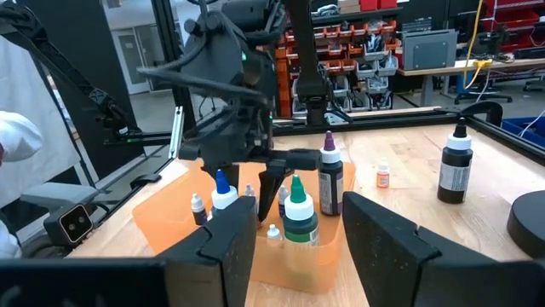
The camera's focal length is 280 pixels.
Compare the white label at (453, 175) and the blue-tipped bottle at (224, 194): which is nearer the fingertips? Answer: blue-tipped bottle
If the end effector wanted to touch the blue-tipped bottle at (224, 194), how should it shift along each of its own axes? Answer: 6.3 cm left, 9.0 cm down, 16.9 cm forward
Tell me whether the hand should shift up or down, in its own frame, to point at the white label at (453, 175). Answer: down
